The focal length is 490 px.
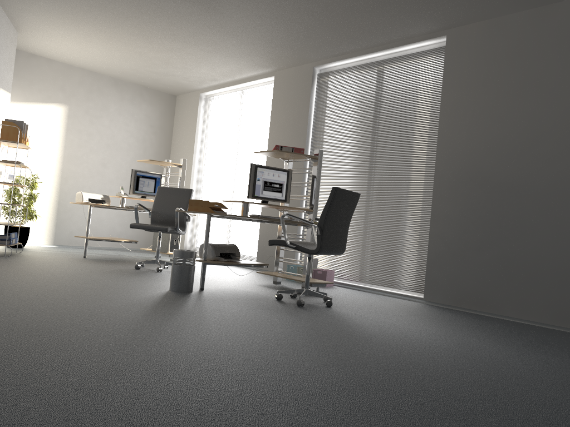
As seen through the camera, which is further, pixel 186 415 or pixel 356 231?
pixel 356 231

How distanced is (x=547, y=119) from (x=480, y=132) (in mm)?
632

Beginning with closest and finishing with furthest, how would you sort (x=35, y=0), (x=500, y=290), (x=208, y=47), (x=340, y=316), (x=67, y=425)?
(x=67, y=425) < (x=340, y=316) < (x=500, y=290) < (x=35, y=0) < (x=208, y=47)

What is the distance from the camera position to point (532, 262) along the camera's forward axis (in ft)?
14.9

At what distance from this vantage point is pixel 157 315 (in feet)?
10.7

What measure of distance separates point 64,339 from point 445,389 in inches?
71.9

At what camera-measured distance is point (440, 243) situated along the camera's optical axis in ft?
17.1

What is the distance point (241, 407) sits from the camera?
5.75 ft

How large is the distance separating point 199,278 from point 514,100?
12.4 feet

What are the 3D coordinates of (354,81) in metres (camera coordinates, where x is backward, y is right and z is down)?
(-6.37, 0.90, -1.70)

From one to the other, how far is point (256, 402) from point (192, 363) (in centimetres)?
51

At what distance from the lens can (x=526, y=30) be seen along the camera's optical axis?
15.7ft

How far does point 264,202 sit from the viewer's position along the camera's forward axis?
5420mm

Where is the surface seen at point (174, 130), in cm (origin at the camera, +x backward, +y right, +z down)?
(-940, -210, -157)

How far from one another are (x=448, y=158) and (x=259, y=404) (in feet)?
13.5

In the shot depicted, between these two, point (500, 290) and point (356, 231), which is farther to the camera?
point (356, 231)

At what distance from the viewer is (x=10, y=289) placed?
12.0 feet

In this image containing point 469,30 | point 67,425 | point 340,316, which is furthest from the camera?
point 469,30

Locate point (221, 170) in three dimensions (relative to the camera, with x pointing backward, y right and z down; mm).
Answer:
(-8493, -1087, -742)

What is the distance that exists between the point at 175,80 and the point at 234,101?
112 centimetres

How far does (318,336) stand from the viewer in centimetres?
307

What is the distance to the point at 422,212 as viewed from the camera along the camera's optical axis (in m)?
5.49

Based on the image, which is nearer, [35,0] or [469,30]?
[469,30]
